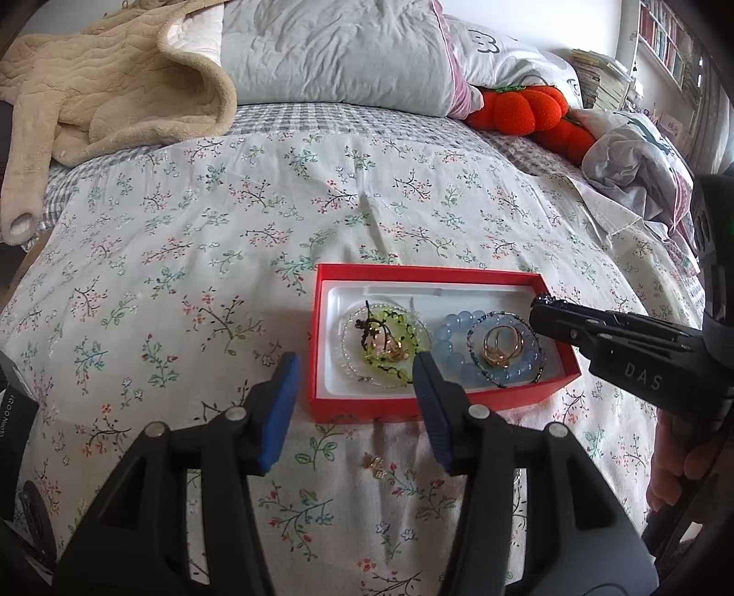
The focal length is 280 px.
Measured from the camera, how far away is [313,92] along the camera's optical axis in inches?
20.64

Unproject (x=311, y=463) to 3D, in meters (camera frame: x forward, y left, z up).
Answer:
(0.152, 0.027, -0.109)

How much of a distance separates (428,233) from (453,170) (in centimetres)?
16.0

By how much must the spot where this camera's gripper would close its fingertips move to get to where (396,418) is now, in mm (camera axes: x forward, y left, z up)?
(30, -26, -45)

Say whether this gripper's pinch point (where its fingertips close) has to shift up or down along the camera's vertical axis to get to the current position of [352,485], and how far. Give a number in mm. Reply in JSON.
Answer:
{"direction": "down", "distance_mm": 88}

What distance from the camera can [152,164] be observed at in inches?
12.65

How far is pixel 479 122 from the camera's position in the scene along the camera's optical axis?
63.0cm

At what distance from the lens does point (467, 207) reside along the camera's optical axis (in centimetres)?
36.9

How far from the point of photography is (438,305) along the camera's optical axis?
192 millimetres

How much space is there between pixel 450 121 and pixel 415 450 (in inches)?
29.33

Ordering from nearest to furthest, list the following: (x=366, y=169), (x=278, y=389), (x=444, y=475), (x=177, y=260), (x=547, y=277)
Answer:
1. (x=278, y=389)
2. (x=444, y=475)
3. (x=177, y=260)
4. (x=547, y=277)
5. (x=366, y=169)

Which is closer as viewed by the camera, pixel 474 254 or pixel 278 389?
pixel 278 389

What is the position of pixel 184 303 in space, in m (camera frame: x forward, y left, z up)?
(0.212, 0.146, -0.012)

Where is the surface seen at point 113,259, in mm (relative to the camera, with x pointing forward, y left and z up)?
(229, 268, 33)

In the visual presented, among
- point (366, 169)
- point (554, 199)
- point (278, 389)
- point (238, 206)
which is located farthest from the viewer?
point (554, 199)

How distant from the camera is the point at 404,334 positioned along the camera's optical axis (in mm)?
176

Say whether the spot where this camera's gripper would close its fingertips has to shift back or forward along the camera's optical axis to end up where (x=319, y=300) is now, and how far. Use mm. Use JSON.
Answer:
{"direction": "forward", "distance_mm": 40}

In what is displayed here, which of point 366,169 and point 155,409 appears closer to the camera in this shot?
point 155,409

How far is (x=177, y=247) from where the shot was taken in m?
0.257

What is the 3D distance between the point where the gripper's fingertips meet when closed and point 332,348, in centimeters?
3.9

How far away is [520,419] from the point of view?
170 mm

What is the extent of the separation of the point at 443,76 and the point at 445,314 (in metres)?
0.602

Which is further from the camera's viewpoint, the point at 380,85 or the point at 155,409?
the point at 380,85

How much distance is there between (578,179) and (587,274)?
1.169 ft

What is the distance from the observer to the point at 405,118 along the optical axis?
55.8cm

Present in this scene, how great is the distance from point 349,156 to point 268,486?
0.385 metres

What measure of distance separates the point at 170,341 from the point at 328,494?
164mm
